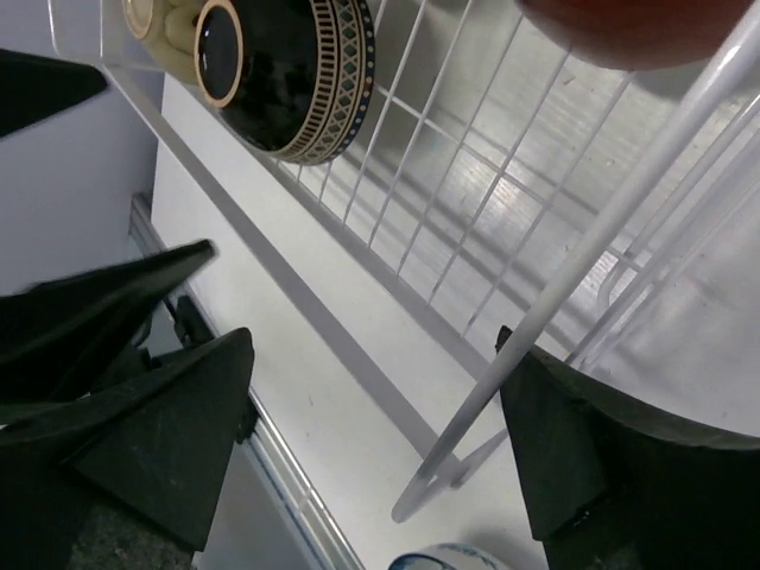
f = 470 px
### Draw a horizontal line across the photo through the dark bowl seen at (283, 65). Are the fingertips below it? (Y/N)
Y.

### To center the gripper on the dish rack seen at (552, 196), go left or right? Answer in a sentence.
With the gripper as reference, the dish rack seen at (552, 196) sits to the right.

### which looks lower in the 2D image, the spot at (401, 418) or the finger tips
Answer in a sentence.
In the 2D image, the spot at (401, 418) appears lower than the finger tips.

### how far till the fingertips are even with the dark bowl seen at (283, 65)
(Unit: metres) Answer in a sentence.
The axial distance from the jaws to the dark bowl seen at (283, 65) is 0.144 metres.

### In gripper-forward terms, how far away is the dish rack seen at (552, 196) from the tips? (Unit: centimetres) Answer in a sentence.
The dish rack seen at (552, 196) lies ahead of the gripper tips, along the gripper axis, by 10.1 centimetres.

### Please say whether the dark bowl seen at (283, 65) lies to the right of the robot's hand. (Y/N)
N

